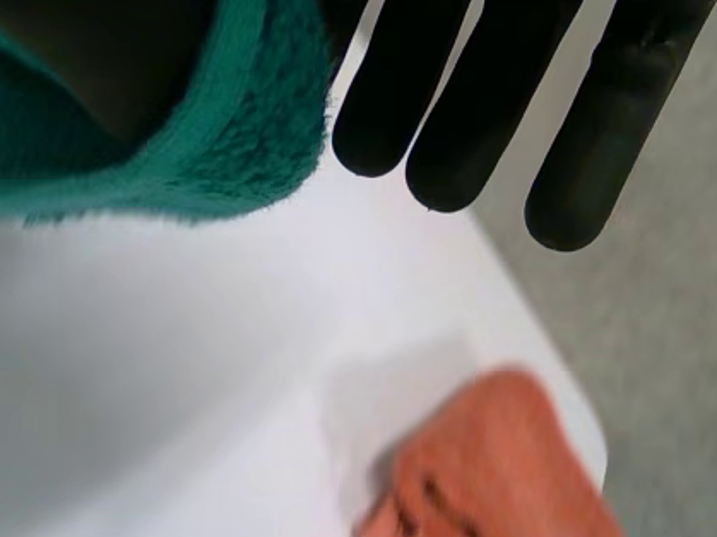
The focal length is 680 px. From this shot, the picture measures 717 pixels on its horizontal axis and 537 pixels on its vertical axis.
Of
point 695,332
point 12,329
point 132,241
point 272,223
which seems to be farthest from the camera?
point 695,332

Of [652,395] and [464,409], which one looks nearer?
[464,409]

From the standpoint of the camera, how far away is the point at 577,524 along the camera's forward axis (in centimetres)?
46.4

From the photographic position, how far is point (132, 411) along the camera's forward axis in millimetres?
309

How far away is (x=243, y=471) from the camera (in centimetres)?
34.2

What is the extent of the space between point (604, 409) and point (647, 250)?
0.185m

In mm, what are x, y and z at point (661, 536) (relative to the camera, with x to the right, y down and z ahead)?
(333, 293, 752)

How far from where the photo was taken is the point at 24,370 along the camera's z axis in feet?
0.916

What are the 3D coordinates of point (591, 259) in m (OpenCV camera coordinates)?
(0.239, -0.010, 0.692)

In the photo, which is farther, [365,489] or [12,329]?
[365,489]

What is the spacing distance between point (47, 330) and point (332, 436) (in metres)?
0.176

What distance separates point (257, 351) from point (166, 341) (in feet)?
0.196

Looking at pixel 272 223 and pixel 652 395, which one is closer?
pixel 272 223

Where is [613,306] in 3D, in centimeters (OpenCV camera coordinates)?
(26.3, 3.9, 69.7)

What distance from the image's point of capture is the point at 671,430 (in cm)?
71.0

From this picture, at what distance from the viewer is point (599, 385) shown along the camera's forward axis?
2.395 ft

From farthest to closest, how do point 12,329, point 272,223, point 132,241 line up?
point 272,223 → point 132,241 → point 12,329

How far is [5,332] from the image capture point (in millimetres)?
280

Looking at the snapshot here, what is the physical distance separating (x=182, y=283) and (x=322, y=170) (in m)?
0.197

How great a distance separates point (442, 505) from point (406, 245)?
25.6cm

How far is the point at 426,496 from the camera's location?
1.226 ft

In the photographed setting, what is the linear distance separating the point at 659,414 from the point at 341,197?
428mm

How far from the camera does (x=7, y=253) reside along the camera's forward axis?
11.67 inches
